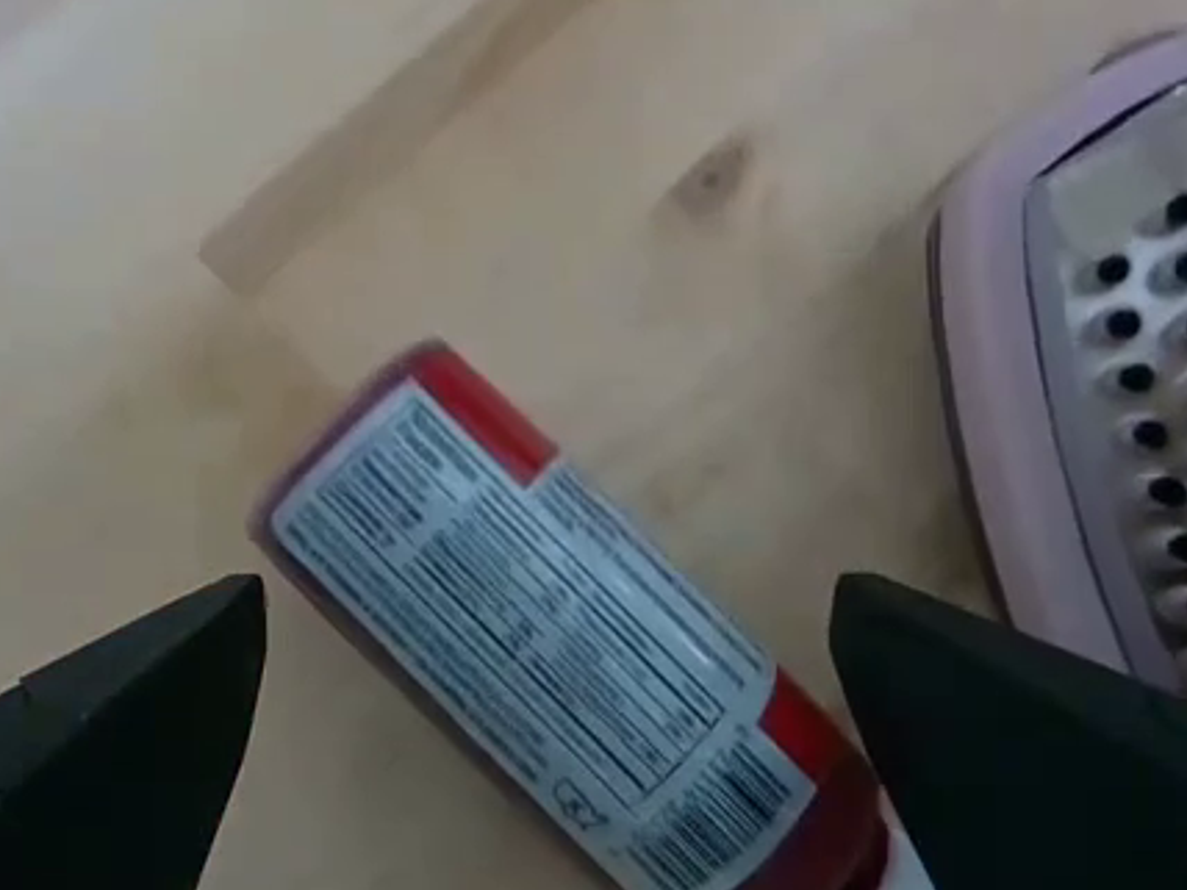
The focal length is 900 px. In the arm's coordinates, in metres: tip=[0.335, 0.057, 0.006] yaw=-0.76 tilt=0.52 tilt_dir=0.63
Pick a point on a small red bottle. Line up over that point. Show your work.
Small red bottle: pixel (567, 669)
Spot straight below the gripper: (557, 605)
Gap right in the image ≈ -0.001 m
Gap up in the image ≈ -0.006 m
Image right, in the arm's axes = (cos(yaw), sin(yaw)) = (cos(-0.76), sin(-0.76)) = (0.725, -0.689)
Image up, in the arm's axes = (-sin(yaw), cos(yaw)) = (0.689, 0.725)
Move = gap right × image right + gap up × image up = -0.001 × (0.725, -0.689) + (-0.006) × (0.689, 0.725) = (-0.005, -0.004) m
New position = tip + move = (0.335, 0.057) + (-0.005, -0.004) = (0.330, 0.053) m
Distance to move = √((-0.005)² + (-0.004)²) = 0.006 m
Lined up before moving (within 0.02 m)? 0.006 < 0.02, so yes
